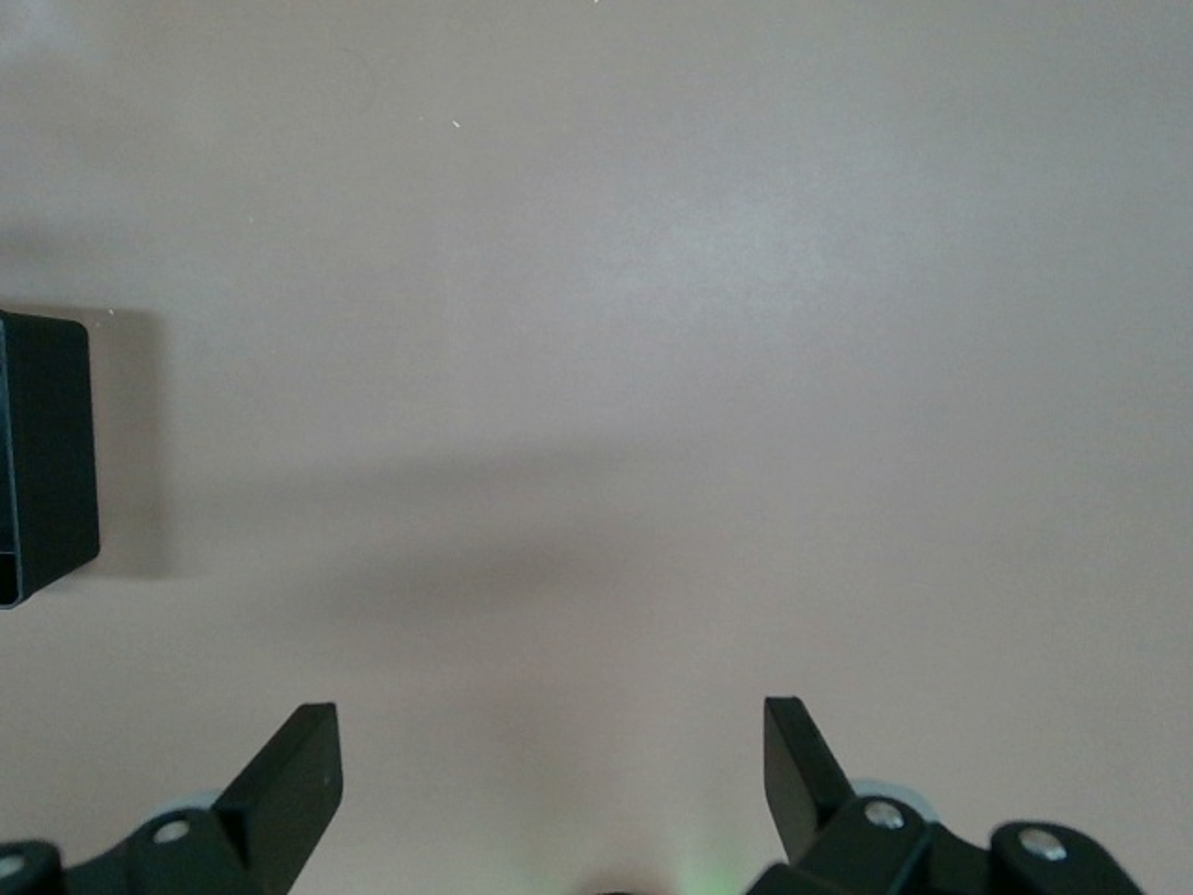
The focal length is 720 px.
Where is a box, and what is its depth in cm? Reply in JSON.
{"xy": [47, 459], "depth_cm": 58.9}
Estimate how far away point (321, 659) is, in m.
0.69
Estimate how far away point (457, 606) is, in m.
0.67
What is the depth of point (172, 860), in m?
0.10
